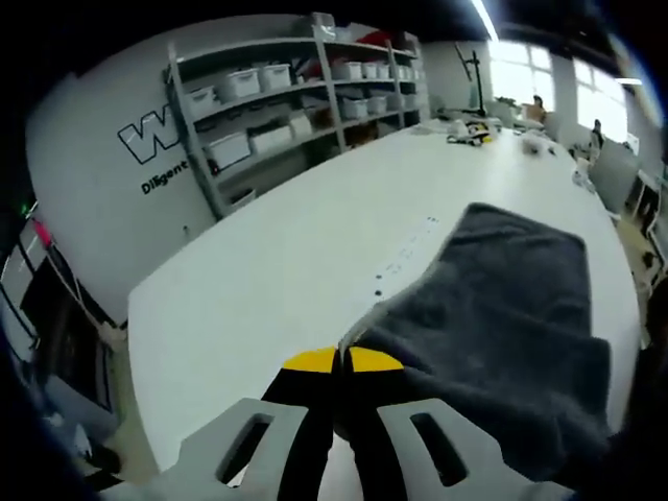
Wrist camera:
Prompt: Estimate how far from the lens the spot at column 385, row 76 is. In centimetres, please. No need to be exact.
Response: 250 centimetres

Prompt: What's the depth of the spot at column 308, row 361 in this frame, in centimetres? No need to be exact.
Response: 10 centimetres

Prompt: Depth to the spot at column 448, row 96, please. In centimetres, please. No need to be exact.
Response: 381 centimetres

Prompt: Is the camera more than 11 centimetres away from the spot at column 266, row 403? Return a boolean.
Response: false

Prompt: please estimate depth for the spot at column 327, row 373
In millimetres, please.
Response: 86 millimetres

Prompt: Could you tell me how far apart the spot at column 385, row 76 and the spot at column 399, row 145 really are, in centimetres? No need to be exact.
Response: 261 centimetres

